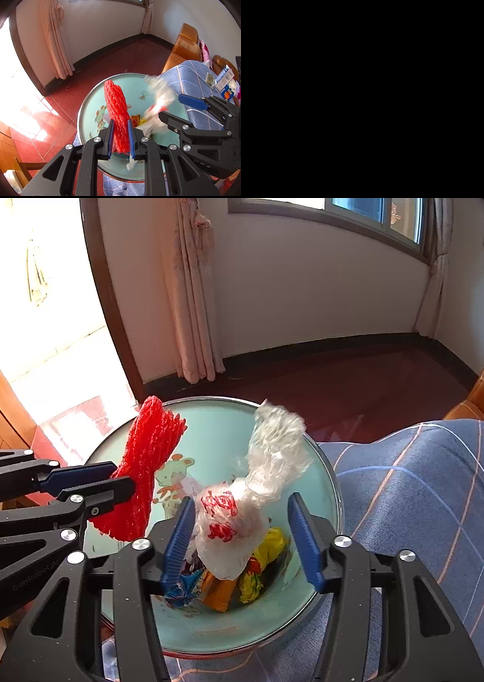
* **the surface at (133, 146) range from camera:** 7.4 cm.
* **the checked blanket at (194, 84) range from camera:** 21.0 cm.
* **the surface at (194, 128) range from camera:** 7.3 cm.
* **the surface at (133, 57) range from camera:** 136.6 cm.
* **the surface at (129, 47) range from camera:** 156.0 cm.
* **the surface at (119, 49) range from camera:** 145.8 cm.
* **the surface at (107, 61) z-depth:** 121.2 cm.
